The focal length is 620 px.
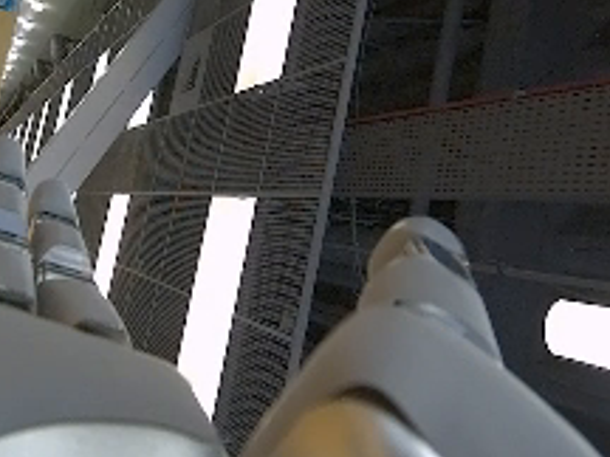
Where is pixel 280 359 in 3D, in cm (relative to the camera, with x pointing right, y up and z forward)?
(-13.2, -52.9, 293.0)

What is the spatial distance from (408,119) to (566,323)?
42.74 inches

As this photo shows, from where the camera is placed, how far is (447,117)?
258.4 centimetres

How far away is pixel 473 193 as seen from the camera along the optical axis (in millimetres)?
2438

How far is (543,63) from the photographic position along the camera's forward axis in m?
2.79

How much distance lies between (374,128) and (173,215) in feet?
5.02

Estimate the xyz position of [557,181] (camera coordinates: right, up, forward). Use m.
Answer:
(0.713, 0.145, 2.200)

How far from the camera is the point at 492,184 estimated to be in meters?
2.38

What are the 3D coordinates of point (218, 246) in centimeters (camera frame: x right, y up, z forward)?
(-47.6, -9.3, 344.8)

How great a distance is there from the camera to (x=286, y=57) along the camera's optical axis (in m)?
3.31

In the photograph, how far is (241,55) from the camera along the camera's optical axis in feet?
11.98

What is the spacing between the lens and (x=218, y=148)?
143.87 inches

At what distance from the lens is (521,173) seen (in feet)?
7.56

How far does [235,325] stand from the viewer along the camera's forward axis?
3200 mm
